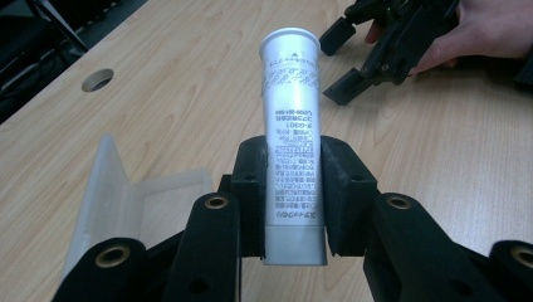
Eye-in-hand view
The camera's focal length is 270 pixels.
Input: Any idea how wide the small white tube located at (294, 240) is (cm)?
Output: 1.9 cm
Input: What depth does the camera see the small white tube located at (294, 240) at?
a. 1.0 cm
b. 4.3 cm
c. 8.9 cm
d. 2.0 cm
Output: c
